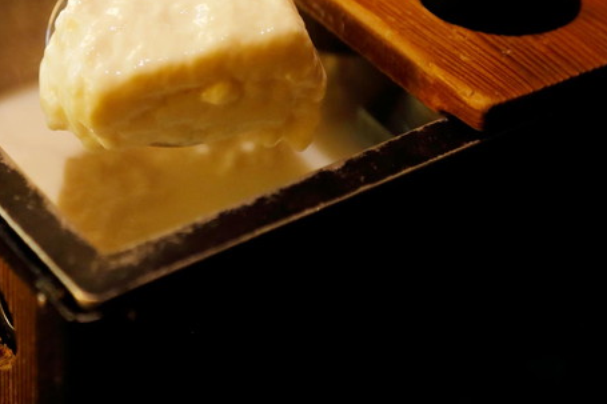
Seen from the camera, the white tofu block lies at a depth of 451 millimeters.
